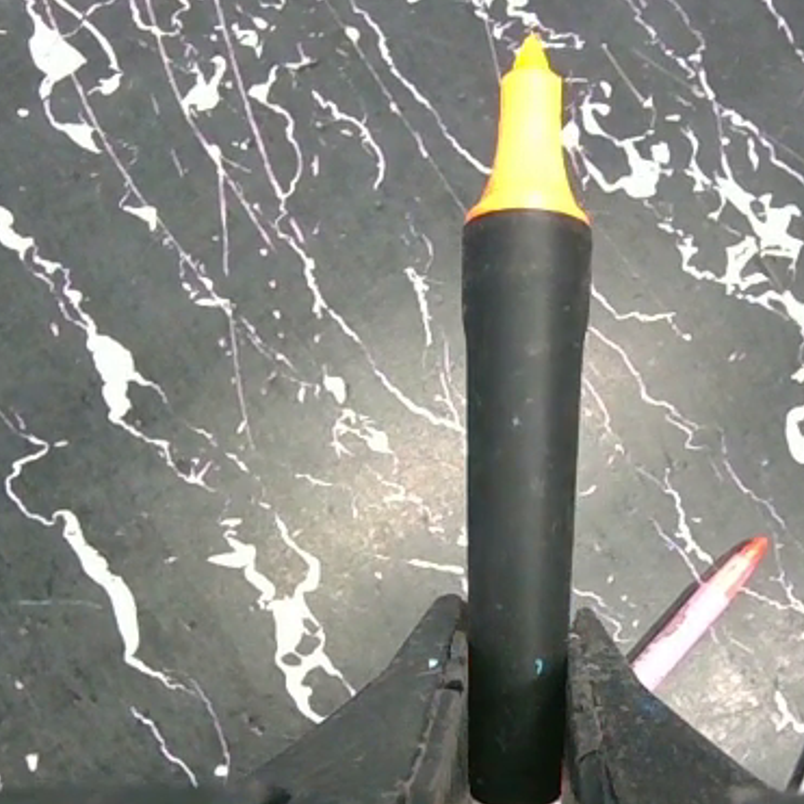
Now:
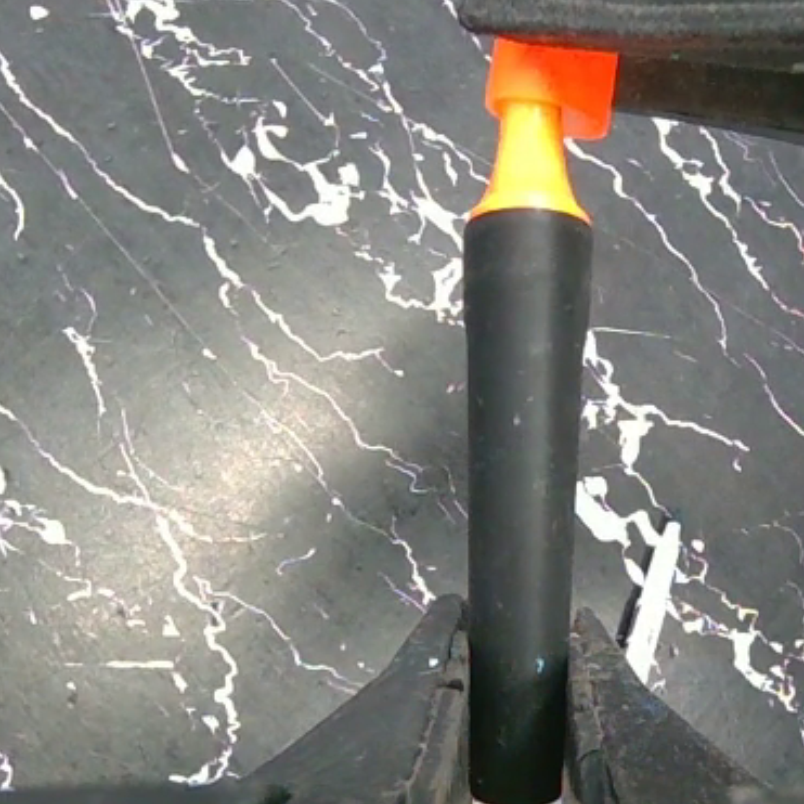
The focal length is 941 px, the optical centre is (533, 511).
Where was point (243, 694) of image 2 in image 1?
hidden
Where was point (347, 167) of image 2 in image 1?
[660, 146]
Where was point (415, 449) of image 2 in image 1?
[693, 408]
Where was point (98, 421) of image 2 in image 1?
[424, 351]
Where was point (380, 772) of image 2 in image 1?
on the gripper
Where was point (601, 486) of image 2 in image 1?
out of view
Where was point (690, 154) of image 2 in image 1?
out of view
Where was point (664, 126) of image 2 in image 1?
out of view
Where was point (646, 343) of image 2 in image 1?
out of view
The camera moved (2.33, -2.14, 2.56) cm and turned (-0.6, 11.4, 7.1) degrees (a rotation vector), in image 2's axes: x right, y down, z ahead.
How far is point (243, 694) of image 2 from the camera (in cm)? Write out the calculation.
Same point in image 1: hidden, so can't triangulate
Depth ≈ 27.1 cm
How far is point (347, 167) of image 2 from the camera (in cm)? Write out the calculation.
Same point in image 1: (660, 146)
Lens distortion: small
Without the rotation = (660, 146) rotated by (0.6, -11.4, -7.1) degrees = (426, 134)
Disparity in x = 426 − 347 = 79 px
Pixels from centre = 426 − 533 = -107 px
Depth = (focal length × move right − pixels from centre × move ahead) ÷ disparity = (941 × 2.33 − (-107) × 2.56) ÷ 79 = (2192.53 − (-273.92)) ÷ 79 = 2466.45 ÷ 79 = 31.2 cm
